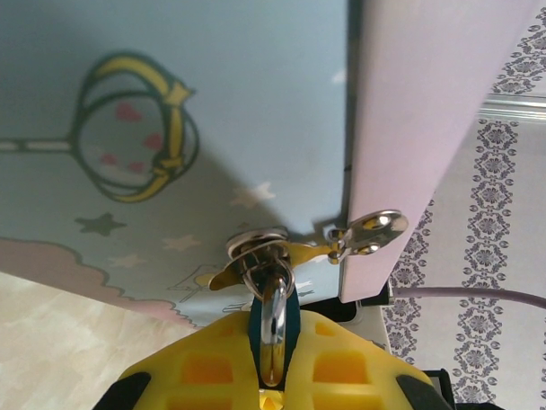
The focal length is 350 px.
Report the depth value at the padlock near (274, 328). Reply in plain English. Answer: The padlock near (274, 328) lies at roughly 6.8 centimeters from the camera.
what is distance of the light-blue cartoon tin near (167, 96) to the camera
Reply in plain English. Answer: Seen from the camera, the light-blue cartoon tin near (167, 96) lies at a depth of 4.3 centimeters.
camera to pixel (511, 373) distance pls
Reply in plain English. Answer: Pixel (511, 373) has a depth from the camera of 60.1 centimeters.
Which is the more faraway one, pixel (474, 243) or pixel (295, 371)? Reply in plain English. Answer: Between pixel (474, 243) and pixel (295, 371), the greater distance from the camera belongs to pixel (474, 243).
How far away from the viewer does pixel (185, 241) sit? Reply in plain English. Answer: The camera sees pixel (185, 241) at a depth of 7.7 centimeters.
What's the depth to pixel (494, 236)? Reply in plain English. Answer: Pixel (494, 236) is at a depth of 65.5 centimeters.
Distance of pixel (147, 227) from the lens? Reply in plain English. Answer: The distance from the camera to pixel (147, 227) is 6.9 centimeters.
